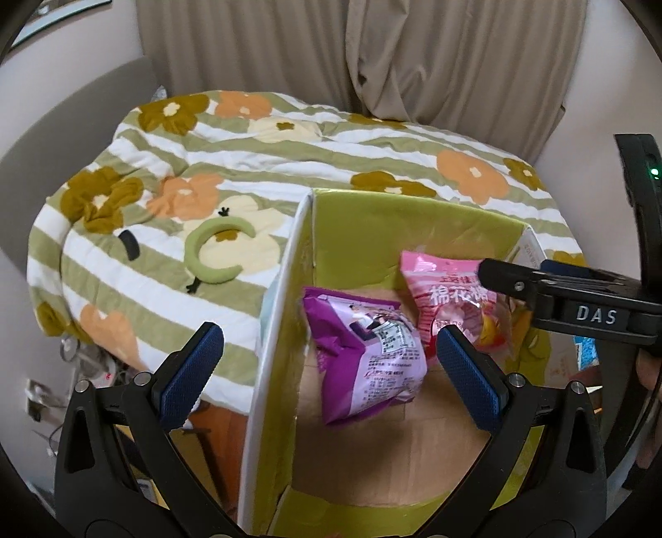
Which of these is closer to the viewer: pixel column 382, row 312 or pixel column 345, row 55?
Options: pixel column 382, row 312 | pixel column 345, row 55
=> pixel column 382, row 312
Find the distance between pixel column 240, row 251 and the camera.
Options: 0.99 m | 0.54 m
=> 0.54 m
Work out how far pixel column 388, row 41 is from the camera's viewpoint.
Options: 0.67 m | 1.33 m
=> 0.67 m
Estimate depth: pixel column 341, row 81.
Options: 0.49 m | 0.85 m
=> 0.85 m
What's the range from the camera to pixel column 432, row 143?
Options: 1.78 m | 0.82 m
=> 0.82 m
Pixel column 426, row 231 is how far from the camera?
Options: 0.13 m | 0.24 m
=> 0.24 m
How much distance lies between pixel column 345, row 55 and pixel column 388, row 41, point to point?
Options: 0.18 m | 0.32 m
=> 0.18 m
